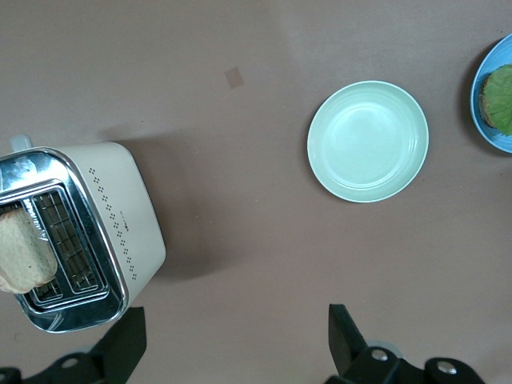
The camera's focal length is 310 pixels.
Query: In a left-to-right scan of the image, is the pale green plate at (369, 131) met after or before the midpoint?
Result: after
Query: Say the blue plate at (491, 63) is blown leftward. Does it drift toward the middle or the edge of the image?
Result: the middle
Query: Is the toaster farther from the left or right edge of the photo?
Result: right
